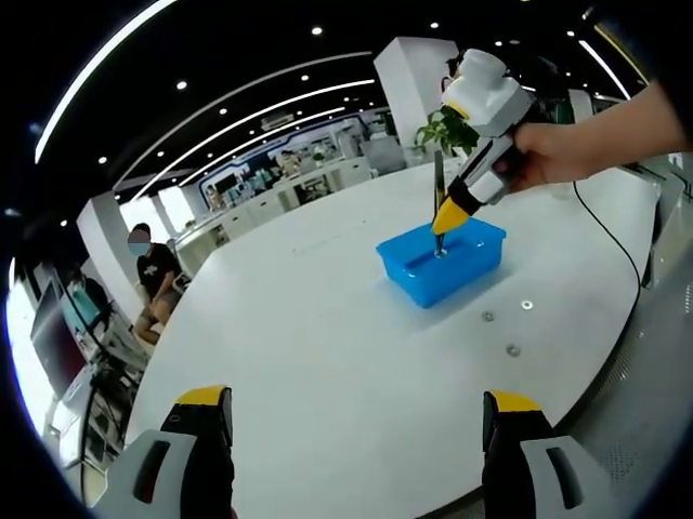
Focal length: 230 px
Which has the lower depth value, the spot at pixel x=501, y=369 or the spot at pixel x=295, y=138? the spot at pixel x=501, y=369
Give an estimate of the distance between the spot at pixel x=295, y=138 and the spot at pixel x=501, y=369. around 585.8 cm
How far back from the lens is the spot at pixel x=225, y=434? around 6.6 cm
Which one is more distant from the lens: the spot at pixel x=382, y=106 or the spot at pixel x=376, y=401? the spot at pixel x=382, y=106
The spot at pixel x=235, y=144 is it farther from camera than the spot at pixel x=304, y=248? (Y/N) Y
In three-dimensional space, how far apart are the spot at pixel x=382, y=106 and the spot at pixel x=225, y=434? around 638.7 cm
